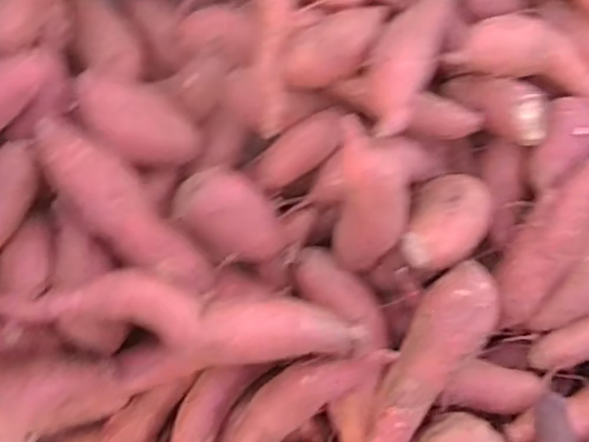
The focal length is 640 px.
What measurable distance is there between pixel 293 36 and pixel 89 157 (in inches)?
6.68

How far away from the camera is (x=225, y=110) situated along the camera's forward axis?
0.51m

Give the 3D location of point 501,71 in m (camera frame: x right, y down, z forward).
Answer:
(0.164, -0.119, 0.505)

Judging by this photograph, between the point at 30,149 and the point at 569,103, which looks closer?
the point at 30,149

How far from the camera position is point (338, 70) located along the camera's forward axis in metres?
0.48

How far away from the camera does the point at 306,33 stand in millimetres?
479

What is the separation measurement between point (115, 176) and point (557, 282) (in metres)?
0.35

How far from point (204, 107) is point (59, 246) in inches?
5.89

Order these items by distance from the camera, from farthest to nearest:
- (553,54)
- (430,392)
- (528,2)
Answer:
(528,2) → (553,54) → (430,392)

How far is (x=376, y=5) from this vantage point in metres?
0.51

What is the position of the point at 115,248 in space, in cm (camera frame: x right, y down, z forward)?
(-12.9, 2.0, 47.5)

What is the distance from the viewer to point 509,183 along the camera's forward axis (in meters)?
0.52

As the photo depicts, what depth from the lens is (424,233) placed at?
18.95 inches

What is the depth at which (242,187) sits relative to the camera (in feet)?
1.55

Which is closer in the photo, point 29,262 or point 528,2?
point 29,262

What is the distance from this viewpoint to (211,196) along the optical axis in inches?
18.40

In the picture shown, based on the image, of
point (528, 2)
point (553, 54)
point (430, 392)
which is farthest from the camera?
point (528, 2)

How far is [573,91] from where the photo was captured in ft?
1.68

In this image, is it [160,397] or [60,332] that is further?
[160,397]

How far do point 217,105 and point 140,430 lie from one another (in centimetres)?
27.2

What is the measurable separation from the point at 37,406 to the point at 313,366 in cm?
19.7

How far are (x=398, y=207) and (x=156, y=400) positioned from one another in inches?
10.26

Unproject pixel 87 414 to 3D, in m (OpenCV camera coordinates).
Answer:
(-0.177, 0.165, 0.557)
